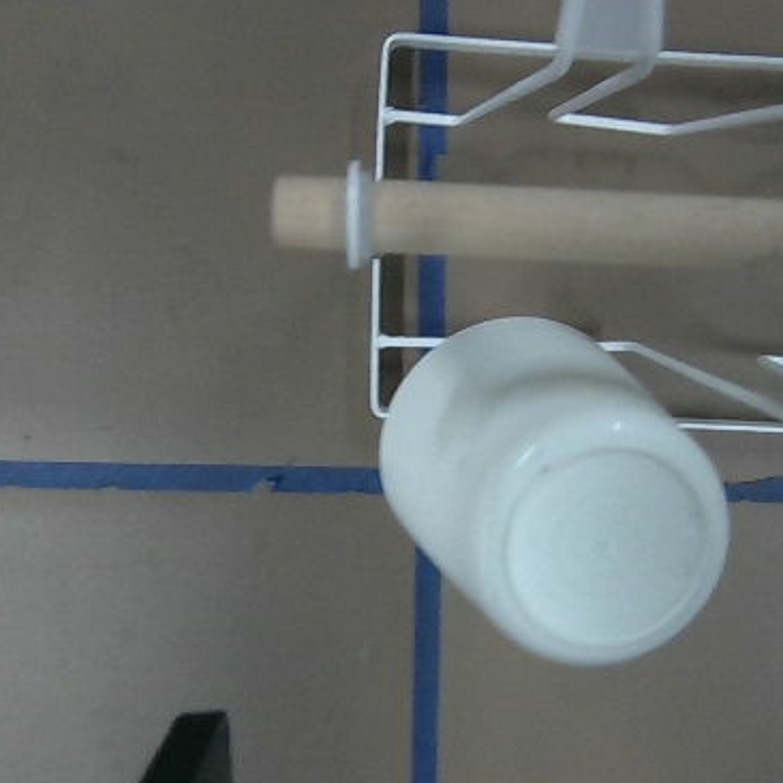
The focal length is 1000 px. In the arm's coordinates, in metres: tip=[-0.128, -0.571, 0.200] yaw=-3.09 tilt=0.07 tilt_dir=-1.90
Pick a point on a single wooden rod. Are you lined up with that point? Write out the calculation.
Single wooden rod: pixel (728, 225)
Going straight down, the gripper lands at: (507, 643)
Offset right in the picture ~ 0.041 m
Offset up in the picture ~ 0.082 m
Picture right, in the arm's axes = (cos(yaw), sin(yaw)) = (cos(-3.09), sin(-3.09)) = (-0.999, -0.052)
Picture up, in the arm's axes = (-sin(yaw), cos(yaw)) = (0.052, -0.999)
Move = offset right * picture right + offset up * picture up = 0.041 * (-0.999, -0.052) + 0.082 * (0.052, -0.999) = (-0.037, -0.084) m
Target = tip + move = (-0.128, -0.571) + (-0.037, -0.084) = (-0.165, -0.655) m
Length of the move = sqrt((-0.037)**2 + (-0.084)**2) = 0.092 m
Lined up (within 0.02 m)? 0.092 >= 0.02, so no
